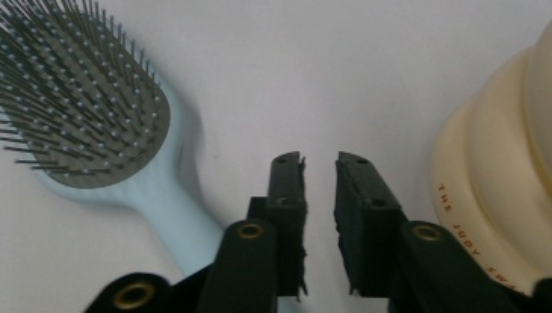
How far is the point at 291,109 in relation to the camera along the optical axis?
0.174 meters

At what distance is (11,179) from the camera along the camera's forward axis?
0.522 ft

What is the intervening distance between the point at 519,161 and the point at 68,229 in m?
0.180

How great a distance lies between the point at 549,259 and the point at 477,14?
162mm

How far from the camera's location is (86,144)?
0.142 metres

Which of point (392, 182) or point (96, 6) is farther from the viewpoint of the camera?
point (96, 6)

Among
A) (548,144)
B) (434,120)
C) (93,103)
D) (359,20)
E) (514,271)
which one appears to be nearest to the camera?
(548,144)

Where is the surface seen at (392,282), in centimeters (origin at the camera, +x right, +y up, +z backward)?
(2.7, -2.9, -7.5)

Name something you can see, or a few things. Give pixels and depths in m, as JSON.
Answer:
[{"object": "hairbrush", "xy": [79, 102], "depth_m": 0.146}, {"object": "cup", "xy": [525, 170], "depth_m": 0.097}]

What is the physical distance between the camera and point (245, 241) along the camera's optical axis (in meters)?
0.067

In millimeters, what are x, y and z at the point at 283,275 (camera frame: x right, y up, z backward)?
(2, -28, -76)

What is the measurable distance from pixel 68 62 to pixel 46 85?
1.4 cm

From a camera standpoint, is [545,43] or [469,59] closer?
[545,43]

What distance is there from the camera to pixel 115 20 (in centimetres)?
19.1

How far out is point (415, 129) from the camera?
171 millimetres

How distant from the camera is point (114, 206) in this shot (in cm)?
15.5

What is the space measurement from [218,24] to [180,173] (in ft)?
0.299

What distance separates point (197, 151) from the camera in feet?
0.541
